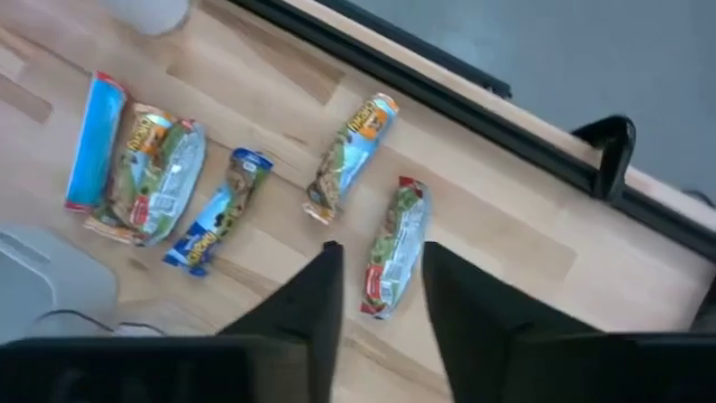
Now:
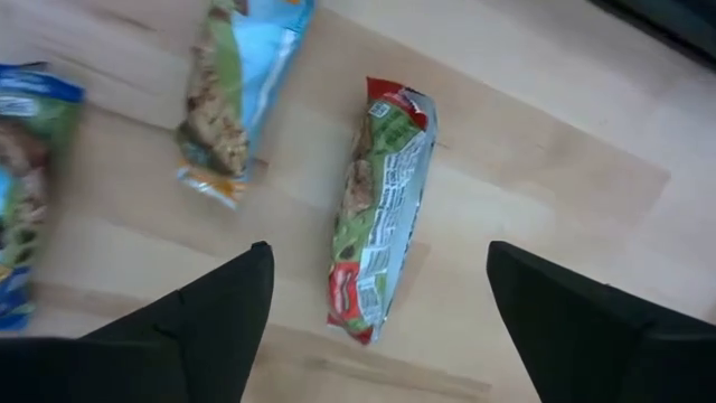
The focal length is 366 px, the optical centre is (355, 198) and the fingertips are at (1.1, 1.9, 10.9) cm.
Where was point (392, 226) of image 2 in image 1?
[404, 253]
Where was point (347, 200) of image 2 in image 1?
[381, 231]
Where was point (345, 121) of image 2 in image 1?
[385, 196]
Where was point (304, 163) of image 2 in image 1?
[362, 214]
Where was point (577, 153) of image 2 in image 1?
[515, 232]
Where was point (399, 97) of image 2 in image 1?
[412, 185]
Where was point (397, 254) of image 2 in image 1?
[405, 273]
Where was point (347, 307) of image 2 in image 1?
[373, 291]
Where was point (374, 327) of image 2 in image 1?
[385, 306]
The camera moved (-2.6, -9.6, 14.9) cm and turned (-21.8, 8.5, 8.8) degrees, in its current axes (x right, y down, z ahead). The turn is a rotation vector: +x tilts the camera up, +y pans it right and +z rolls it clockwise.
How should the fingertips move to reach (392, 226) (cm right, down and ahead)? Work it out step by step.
Match in image 1: (404, 253)
Lens distortion: small
Corrected for the turn = (404, 253) rotated by (21.8, -8.5, -8.8) degrees = (346, 108)
Disparity in y = 108 - 226 = -118 px
Pixels from centre = 108 - 198 = -90 px
Depth = (focal length × move down - pixels from centre × move ahead) / disparity = (366 × (-9.6) - (-90) × 14.9) / (-118) = (-3513.6 - (-1341)) / (-118) = -2172.6 / (-118) = 18.4 cm
Right of the camera = (x - centre x) × depth / focal length = (392 - 355) × 18.4 / 366 = 1.9 cm
Down from the camera = (y - centre y) × depth / focal length = (226 - 198) × 18.4 / 366 = 1.4 cm
Offset = (right, down, depth) - fingertips = (1.9, 1.4, 18.4) - (1.1, 1.9, 10.9) = (0.8, -0.5, 7.5) cm
Between the fingers? no
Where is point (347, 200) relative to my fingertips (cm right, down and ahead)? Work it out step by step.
Match in image 1: (381, 231)
Lens distortion: small
Corrected for the turn = (381, 231) rotated by (21.8, -8.5, -8.8) degrees = (320, 89)
Disparity in y = 89 - 200 = -111 px
Pixels from centre = 89 - 198 = -109 px
Depth = (focal length × move down - pixels from centre × move ahead) / disparity = (366 × (-9.6) - (-109) × 14.9) / (-111) = (-3513.6 - (-1624.1)) / (-111) = -1889.5 / (-111) = 17.0 cm
Right of the camera = (x - centre x) × depth / focal length = (347 - 355) × 17.0 / 366 = -0.4 cm
Down from the camera = (y - centre y) × depth / focal length = (200 - 198) × 17.0 / 366 = 0.1 cm
Offset = (right, down, depth) - fingertips = (-0.4, 0.1, 17.0) - (1.1, 1.9, 10.9) = (-1.5, -1.8, 6.1) cm
Between the fingers? no
